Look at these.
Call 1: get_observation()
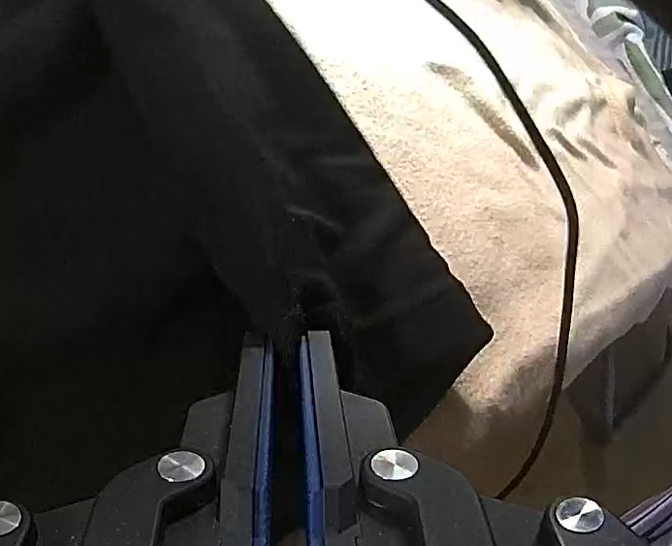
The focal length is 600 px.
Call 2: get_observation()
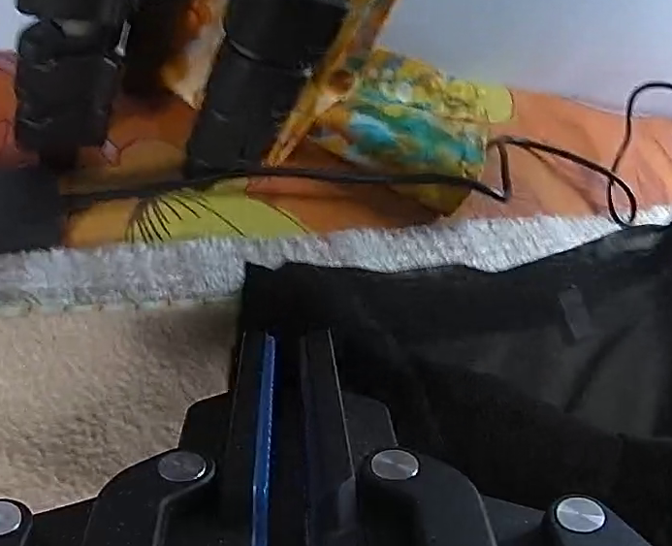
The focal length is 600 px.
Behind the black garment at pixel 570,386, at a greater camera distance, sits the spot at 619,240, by 6 centimetres.
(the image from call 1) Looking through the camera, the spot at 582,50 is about 54 centimetres away.
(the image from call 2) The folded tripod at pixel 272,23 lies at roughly 13 centimetres from the camera.
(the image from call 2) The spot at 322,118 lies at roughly 19 centimetres from the camera.
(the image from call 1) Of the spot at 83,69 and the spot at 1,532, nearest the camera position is the spot at 1,532.
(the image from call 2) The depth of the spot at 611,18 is 26 centimetres.
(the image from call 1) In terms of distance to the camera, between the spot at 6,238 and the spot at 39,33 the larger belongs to the spot at 39,33.
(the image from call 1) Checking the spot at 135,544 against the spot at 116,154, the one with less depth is the spot at 135,544.
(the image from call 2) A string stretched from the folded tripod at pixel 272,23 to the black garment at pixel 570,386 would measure 14 centimetres.
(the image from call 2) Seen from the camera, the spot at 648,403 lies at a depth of 19 centimetres.
